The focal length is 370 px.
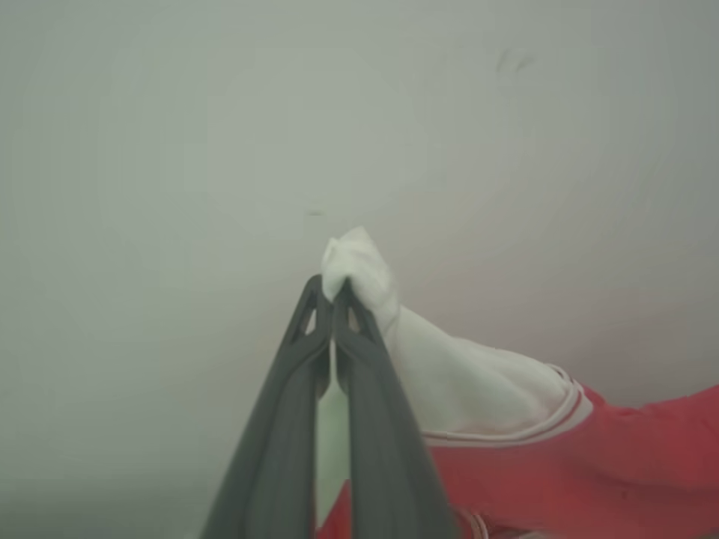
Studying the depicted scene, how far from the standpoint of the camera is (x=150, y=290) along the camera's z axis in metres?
0.24

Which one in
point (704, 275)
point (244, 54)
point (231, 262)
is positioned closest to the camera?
point (244, 54)

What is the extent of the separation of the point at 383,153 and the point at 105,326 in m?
0.22

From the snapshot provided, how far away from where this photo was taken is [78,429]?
0.922ft

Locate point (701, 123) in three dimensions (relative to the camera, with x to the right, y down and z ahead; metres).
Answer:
(0.219, -0.093, 0.228)

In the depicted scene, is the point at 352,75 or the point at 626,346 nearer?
the point at 352,75

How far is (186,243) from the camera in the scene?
0.23 m

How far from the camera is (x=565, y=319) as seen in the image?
11.01 inches

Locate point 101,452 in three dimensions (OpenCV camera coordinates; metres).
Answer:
(-0.211, 0.150, 0.293)

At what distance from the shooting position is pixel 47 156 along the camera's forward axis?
0.644 ft

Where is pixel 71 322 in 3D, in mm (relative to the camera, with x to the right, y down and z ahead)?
(-195, 36, 242)

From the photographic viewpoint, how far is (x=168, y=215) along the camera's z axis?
0.22 meters

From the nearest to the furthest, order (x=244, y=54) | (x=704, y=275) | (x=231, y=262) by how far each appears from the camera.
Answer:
(x=244, y=54) < (x=231, y=262) < (x=704, y=275)

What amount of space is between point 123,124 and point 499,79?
0.21 m

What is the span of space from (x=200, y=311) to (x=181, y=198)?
0.08 meters

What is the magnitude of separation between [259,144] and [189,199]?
2.12 inches

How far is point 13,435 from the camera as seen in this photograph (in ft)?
0.92

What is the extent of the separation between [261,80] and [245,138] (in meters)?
0.03

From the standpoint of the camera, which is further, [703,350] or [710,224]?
[703,350]

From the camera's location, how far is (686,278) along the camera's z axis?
0.908 feet

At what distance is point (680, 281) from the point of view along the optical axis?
277mm

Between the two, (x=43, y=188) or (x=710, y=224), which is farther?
(x=710, y=224)

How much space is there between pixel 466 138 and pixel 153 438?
0.32 metres
